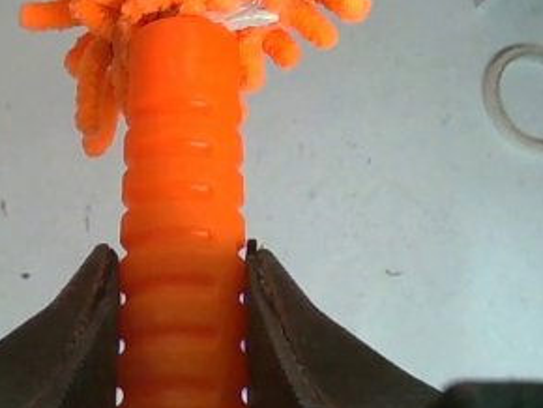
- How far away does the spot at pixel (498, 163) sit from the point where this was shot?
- I'd say 0.598 m.
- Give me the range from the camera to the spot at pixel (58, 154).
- It's about 0.492 m away.
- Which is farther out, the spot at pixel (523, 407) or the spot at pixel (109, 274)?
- The spot at pixel (109, 274) is the more distant one.
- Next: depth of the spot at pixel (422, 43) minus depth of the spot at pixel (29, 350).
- By about 0.514 m.
